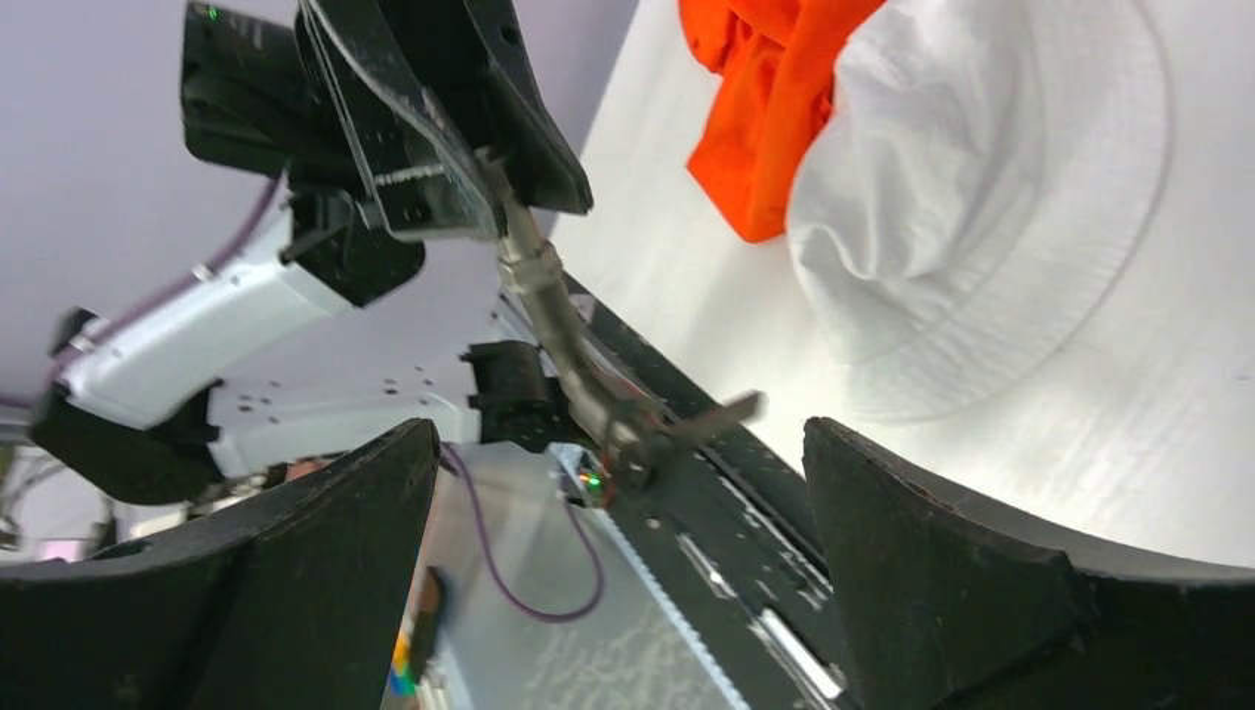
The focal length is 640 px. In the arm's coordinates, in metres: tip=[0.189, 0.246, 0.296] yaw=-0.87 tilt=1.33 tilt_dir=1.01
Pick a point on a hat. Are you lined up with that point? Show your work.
Hat: pixel (981, 169)
Spot straight below the gripper: (1058, 491)
Offset right in the image: about 0.011 m, after correcting for the viewing angle (in raw pixels, the point is left of the landing spot)
Offset up in the image: about 0.158 m
Image right, in the arm's axes = (cos(yaw), sin(yaw)) = (cos(-0.87), sin(-0.87)) = (0.645, -0.764)
Image up, in the arm's axes = (-sin(yaw), cos(yaw)) = (0.764, 0.645)
Move = offset right * image right + offset up * image up = 0.011 * (0.645, -0.764) + 0.158 * (0.764, 0.645) = (0.128, 0.094) m
New position = tip + move = (0.189, 0.246) + (0.128, 0.094) = (0.317, 0.340) m
Distance to move = sqrt(0.128^2 + 0.094^2) = 0.159 m
Lined up (within 0.02 m)? 0.159 >= 0.02, so no
